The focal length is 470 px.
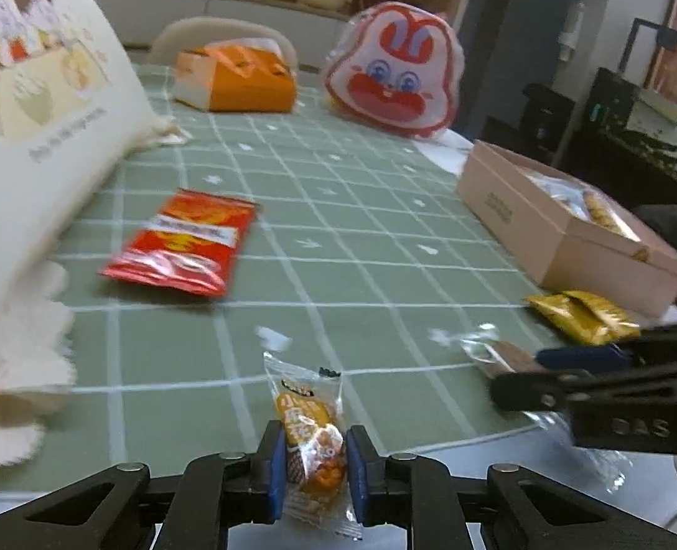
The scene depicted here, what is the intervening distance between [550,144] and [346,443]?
2.551m

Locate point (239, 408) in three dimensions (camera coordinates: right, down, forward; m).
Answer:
(-0.039, 0.052, 0.176)

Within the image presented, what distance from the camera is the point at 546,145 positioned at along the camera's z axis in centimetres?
228.4

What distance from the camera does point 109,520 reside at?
2.53 inches

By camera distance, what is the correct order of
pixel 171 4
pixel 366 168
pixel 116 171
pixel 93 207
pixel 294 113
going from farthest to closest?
pixel 171 4, pixel 294 113, pixel 366 168, pixel 116 171, pixel 93 207

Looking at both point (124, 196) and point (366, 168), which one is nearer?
point (124, 196)

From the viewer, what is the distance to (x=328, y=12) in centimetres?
139.7

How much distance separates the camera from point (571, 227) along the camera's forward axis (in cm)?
33.6

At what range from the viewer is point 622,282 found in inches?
14.73

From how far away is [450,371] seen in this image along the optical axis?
9.16 inches

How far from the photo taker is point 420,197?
463mm

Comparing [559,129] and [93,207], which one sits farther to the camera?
[559,129]

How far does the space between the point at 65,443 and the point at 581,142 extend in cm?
257.3

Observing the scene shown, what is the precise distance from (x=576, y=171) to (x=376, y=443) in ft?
8.083

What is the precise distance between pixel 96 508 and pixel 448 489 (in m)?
0.067

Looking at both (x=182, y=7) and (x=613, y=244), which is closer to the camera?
(x=613, y=244)

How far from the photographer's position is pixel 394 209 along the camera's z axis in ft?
1.359

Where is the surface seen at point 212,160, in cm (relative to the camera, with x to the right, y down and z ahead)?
(-11.0, -10.3, 39.6)

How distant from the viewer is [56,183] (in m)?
0.224

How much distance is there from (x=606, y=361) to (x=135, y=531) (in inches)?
8.22

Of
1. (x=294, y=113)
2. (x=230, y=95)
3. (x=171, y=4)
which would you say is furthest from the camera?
(x=171, y=4)

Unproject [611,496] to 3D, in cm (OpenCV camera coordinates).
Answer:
(13.7, 10.4, 18.3)

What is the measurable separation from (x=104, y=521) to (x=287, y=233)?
0.259 metres
